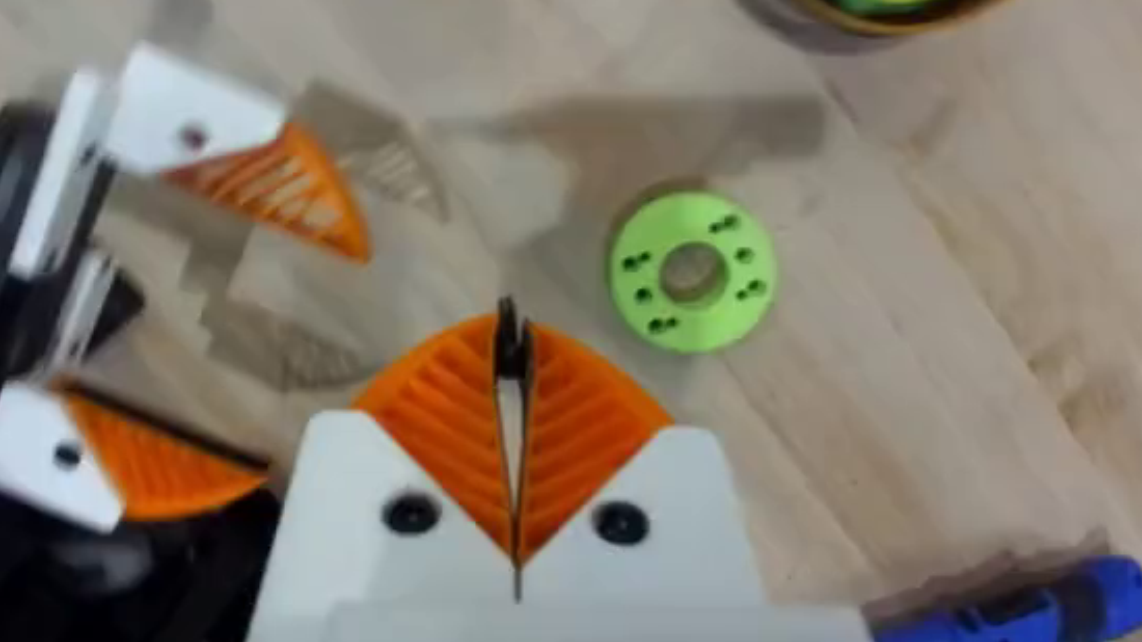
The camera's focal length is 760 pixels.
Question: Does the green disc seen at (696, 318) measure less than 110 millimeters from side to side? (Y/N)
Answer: Y

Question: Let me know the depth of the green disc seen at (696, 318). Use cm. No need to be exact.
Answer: roughly 42 centimeters

